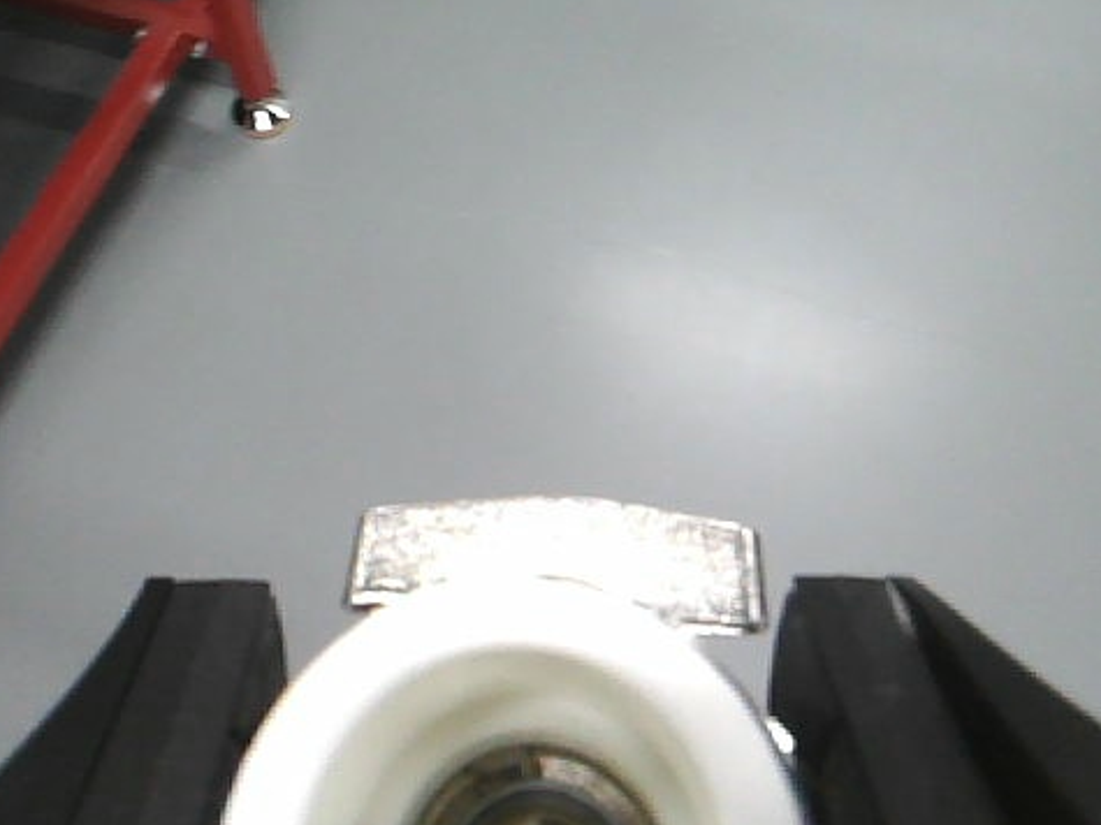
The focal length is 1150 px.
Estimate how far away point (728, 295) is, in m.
1.380
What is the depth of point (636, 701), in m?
0.125
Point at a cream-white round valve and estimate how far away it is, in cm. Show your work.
Location: (624, 802)
Opposite edges: (244, 761), (779, 761)
Size in pixels = 779 - 244 = 535 px
Real size ≈ 5.5 cm
Depth = focal length · real size / size in pixels = 1150 · 5.5 / 535 = 11.8 cm
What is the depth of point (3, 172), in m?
1.469
